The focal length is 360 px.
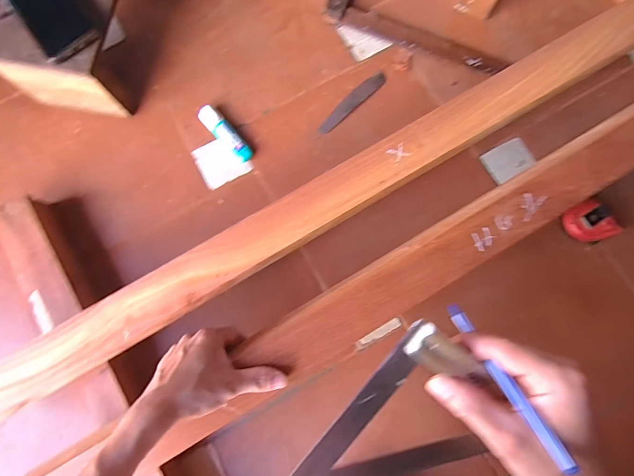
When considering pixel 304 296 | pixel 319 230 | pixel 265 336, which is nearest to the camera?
pixel 265 336

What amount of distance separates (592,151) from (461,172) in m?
0.16

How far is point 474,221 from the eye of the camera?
0.42m

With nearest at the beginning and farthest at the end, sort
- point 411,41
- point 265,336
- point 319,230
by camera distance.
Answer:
1. point 265,336
2. point 319,230
3. point 411,41

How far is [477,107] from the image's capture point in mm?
448

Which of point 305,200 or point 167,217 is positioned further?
point 167,217

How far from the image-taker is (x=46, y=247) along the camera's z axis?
0.47 m

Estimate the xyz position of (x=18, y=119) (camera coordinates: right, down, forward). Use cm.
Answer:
(-46.5, -18.4, 54.4)

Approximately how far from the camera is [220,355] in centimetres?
38.1

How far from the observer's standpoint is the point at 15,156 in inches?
21.26

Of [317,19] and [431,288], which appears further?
[317,19]

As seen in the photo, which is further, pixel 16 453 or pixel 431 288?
pixel 16 453

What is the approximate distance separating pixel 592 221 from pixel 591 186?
0.328 feet

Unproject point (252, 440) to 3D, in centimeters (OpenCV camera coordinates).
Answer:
(-8.8, 27.2, 48.9)

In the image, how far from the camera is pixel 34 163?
0.53 metres

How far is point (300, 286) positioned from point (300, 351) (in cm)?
13.8

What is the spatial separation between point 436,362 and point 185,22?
0.63 m

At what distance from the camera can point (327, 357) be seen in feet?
1.33

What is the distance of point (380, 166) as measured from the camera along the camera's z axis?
17.35 inches

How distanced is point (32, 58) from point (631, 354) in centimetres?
90.2

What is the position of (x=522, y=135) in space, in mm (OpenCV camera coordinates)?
(309, -155, 556)

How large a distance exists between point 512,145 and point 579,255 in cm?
18.6

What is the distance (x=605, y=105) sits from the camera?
0.57m
